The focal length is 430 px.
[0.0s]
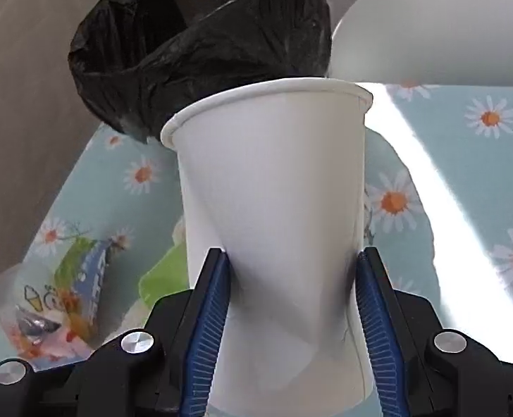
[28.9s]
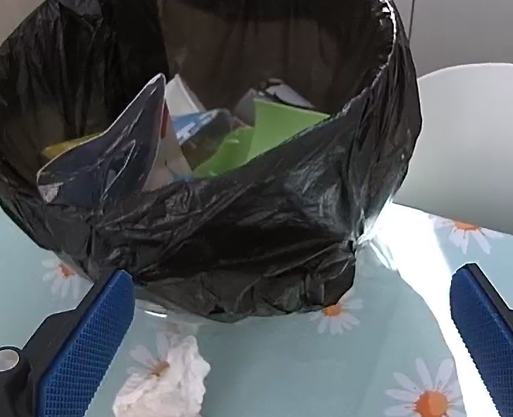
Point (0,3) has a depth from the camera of 515 mm.
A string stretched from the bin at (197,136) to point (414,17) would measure 1082 mm.
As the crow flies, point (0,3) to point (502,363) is 703 mm.
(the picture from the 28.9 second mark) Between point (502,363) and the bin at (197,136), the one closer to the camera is point (502,363).
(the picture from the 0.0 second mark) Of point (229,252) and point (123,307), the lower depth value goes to point (229,252).
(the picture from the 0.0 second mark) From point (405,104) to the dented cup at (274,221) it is 371 mm.
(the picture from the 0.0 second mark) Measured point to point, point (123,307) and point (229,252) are 354 mm apart.
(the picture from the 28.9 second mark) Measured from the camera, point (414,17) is 1093 mm away.
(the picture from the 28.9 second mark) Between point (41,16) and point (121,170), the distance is 147 mm.
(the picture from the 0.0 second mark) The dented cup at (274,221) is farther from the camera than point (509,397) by 42 mm.
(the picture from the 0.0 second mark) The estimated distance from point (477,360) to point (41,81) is 842 mm.
